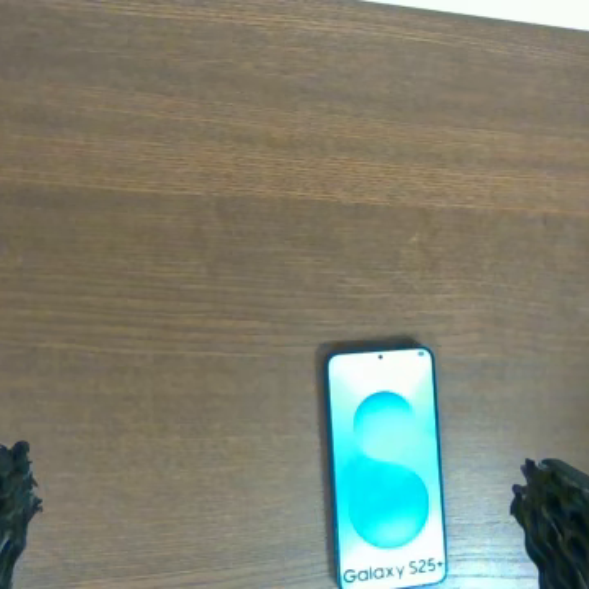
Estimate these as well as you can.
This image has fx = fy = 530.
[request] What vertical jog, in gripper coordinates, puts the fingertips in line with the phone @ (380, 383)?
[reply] Move the gripper 13.5cm down.
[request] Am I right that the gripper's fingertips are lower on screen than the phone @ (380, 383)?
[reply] Yes.
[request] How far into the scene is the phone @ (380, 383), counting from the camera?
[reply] Maybe 35.2cm.
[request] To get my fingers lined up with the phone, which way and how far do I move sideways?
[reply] 6.3cm to the right, more or less.
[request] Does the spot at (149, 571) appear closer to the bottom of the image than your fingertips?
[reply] Yes.
